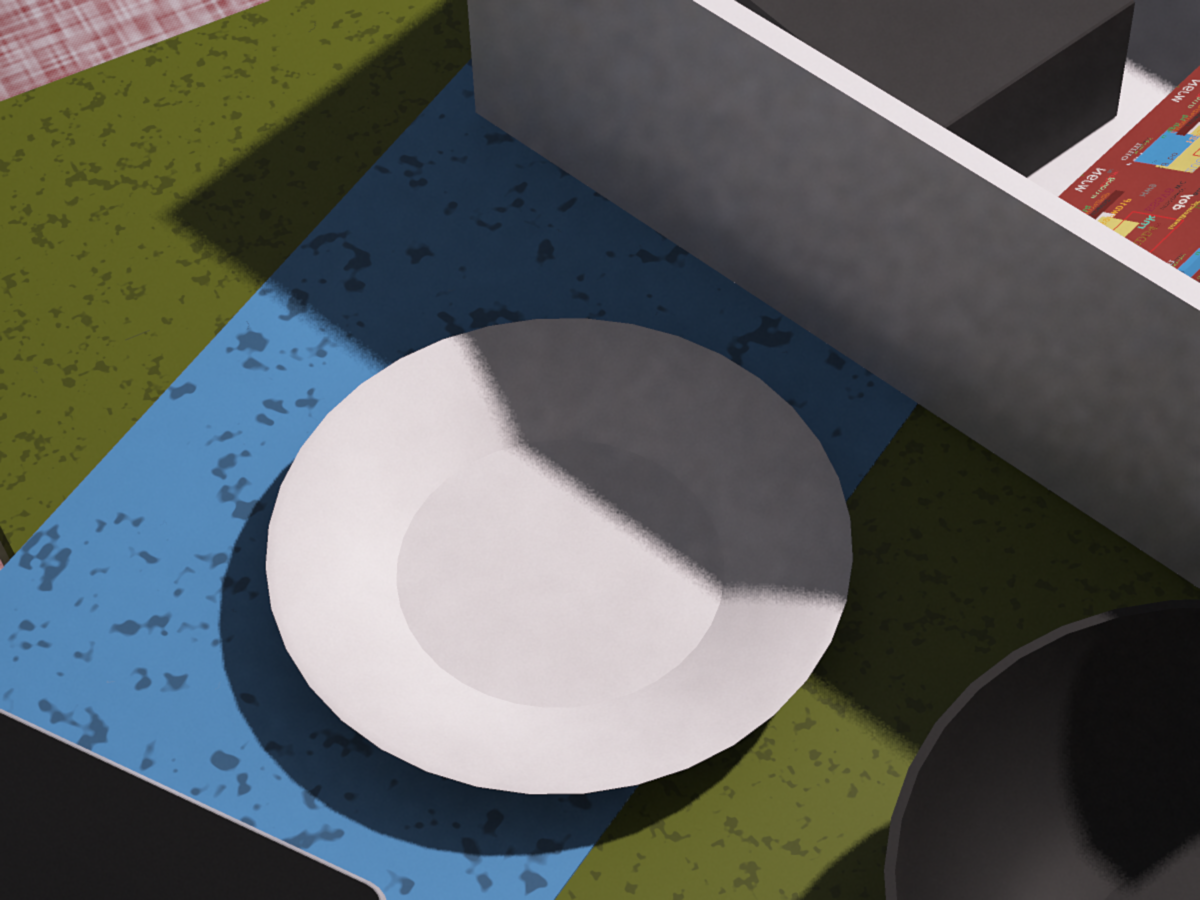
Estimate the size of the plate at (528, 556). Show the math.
Actual span ~ 18.2 cm
Opposite edges: (266, 563), (851, 549)
Span in the image = sqrt((851 - 266)**2 + (563 - 549)**2) = 585 px
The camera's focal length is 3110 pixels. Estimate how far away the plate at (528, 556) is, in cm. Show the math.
Distance = focal length * actual span / span in the image = 3110 * 18.2 / 585 = 96.8 cm
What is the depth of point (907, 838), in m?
0.87
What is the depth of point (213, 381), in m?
1.03
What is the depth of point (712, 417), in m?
1.00
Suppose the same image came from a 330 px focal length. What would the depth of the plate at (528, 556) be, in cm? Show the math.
Distance = focal length * actual span / span in the image = 330 * 18.2 / 585 = 10.3 cm
